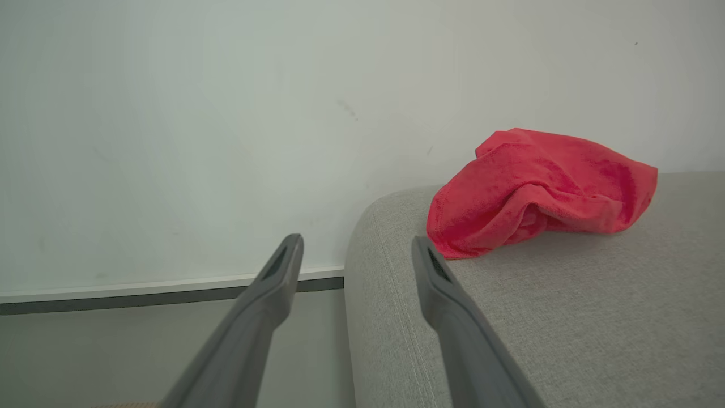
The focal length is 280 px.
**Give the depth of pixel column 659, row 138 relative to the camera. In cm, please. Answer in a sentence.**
From where the picture was taken, pixel column 659, row 138 is about 57.7 centimetres away.

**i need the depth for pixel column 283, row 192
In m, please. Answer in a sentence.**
Pixel column 283, row 192 sits 0.542 metres from the camera.

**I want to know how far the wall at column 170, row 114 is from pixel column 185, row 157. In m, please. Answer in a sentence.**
A string stretched from the wall at column 170, row 114 to pixel column 185, row 157 would measure 0.074 metres.

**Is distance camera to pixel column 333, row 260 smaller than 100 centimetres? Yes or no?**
yes

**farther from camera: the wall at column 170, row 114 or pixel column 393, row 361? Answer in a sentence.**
Between the wall at column 170, row 114 and pixel column 393, row 361, the greater distance from the camera belongs to the wall at column 170, row 114.

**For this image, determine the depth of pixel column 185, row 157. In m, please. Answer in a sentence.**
Relative to the camera, pixel column 185, row 157 sits at a depth of 0.479 metres.

